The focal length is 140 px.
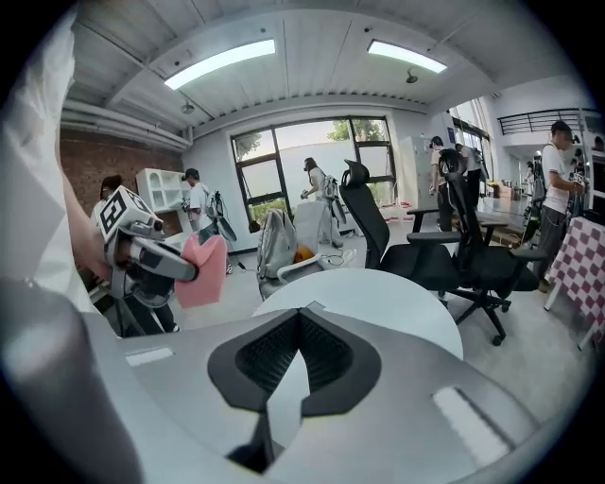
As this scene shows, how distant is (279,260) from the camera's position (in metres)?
0.85

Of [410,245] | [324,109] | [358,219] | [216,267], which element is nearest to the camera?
[216,267]

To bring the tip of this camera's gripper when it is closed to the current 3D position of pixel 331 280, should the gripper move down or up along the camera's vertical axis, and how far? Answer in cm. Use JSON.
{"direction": "down", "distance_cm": 8.5}

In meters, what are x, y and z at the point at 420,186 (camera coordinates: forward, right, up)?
(2.262, 2.367, 1.035)

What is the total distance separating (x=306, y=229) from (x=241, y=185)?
2510 millimetres

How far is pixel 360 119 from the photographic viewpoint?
247.6cm

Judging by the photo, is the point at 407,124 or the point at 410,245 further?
the point at 407,124

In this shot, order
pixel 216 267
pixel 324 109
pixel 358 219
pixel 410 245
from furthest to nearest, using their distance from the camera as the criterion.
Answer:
pixel 324 109, pixel 410 245, pixel 358 219, pixel 216 267

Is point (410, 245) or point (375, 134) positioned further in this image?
point (375, 134)

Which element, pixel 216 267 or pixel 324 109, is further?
pixel 324 109

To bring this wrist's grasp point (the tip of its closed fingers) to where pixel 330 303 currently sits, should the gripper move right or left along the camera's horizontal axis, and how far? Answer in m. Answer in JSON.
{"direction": "right", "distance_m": 0.084}

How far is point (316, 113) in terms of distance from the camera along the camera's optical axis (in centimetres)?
231.4

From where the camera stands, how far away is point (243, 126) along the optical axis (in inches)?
89.74

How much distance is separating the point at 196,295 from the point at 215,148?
10.986 ft

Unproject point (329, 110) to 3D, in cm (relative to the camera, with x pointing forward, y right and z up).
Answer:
(222.0, 55.1, 254.0)

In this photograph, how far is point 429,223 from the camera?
7.982 ft

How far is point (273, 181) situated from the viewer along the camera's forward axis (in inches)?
113.50

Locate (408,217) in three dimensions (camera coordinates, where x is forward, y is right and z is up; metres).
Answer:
(2.559, 2.252, 0.432)

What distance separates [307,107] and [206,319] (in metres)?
3.75

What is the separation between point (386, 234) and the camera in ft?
3.07

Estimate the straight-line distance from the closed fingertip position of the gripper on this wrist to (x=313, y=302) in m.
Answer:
0.30

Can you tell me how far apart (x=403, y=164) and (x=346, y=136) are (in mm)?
1366

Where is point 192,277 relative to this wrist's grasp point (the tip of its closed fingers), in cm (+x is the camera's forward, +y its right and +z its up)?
(5.5, -14.1, 0.0)

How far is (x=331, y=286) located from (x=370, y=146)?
3.44 metres

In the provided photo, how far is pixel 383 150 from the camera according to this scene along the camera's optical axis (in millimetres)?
2663

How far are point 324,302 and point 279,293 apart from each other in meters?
0.15

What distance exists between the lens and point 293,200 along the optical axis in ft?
9.84
